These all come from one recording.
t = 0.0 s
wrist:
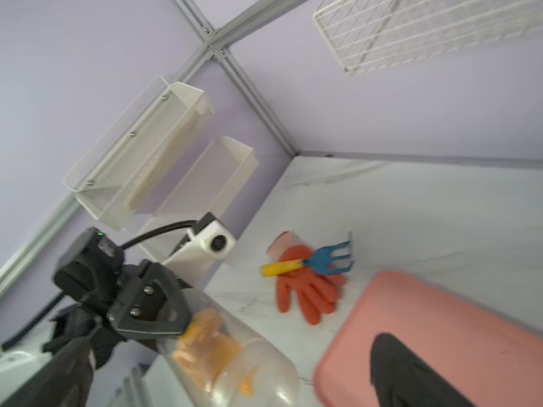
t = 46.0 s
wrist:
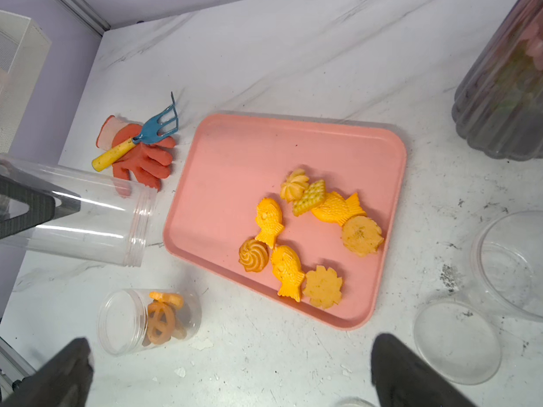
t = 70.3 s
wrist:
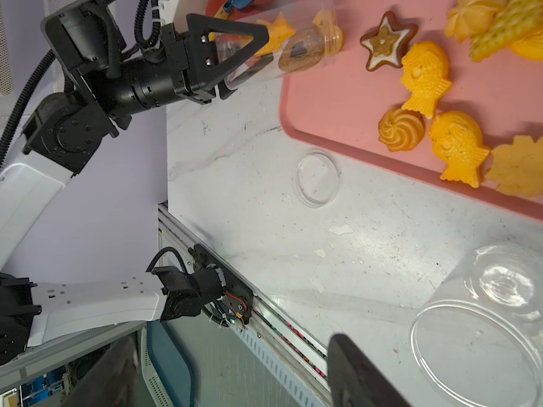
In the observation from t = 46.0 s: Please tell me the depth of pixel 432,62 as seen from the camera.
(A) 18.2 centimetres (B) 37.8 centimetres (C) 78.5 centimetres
(B) 37.8 centimetres

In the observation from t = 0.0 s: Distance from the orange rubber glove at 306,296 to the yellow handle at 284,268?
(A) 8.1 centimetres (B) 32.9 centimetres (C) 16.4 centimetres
(A) 8.1 centimetres

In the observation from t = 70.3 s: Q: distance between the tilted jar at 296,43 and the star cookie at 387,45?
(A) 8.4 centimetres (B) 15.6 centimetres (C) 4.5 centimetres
(A) 8.4 centimetres

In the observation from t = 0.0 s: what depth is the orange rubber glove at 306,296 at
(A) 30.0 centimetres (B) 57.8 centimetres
(B) 57.8 centimetres

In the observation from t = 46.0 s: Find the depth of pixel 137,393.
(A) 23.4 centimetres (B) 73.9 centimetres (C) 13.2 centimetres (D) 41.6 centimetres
(D) 41.6 centimetres

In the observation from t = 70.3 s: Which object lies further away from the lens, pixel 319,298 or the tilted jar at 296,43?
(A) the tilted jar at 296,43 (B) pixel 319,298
(B) pixel 319,298

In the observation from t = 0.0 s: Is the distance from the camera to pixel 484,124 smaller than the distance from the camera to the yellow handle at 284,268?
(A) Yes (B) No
(A) Yes

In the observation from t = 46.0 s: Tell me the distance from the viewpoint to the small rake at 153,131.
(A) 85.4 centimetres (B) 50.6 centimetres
(B) 50.6 centimetres

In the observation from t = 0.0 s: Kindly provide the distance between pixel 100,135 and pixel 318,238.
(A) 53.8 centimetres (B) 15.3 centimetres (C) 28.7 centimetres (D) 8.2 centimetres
(A) 53.8 centimetres

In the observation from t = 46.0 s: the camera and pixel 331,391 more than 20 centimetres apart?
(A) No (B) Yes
(B) Yes

